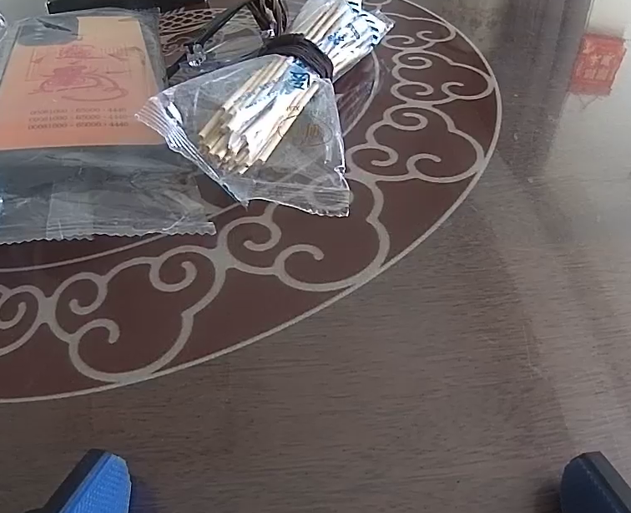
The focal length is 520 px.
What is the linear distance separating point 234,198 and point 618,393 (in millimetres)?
131

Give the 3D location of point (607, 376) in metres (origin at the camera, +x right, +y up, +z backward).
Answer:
(0.082, -0.032, -0.125)

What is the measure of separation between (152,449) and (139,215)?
0.261ft

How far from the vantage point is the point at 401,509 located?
106 mm

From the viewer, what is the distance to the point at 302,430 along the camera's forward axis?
4.75 inches

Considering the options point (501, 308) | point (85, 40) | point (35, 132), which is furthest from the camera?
point (85, 40)

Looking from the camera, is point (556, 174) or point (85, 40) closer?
point (556, 174)

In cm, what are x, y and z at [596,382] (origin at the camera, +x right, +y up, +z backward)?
(7.8, -3.3, -12.4)

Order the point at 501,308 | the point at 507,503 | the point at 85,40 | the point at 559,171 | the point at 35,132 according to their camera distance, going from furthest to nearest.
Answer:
the point at 85,40
the point at 559,171
the point at 35,132
the point at 501,308
the point at 507,503

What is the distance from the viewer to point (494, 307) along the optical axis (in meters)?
0.142

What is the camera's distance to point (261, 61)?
18.1cm

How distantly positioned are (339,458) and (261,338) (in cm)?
4.0

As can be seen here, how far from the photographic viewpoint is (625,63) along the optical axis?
0.253 m

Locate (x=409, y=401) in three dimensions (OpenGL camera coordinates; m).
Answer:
(0.024, -0.036, -0.124)

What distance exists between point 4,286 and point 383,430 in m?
0.135

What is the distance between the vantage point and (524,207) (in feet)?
0.556

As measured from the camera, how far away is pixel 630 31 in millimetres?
291

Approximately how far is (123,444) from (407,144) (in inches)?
5.69

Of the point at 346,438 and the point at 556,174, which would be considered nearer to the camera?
the point at 346,438

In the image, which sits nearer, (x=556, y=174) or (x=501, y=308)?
(x=501, y=308)

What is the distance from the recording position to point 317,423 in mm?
122

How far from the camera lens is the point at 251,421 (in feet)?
0.402

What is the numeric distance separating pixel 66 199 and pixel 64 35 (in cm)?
12.0
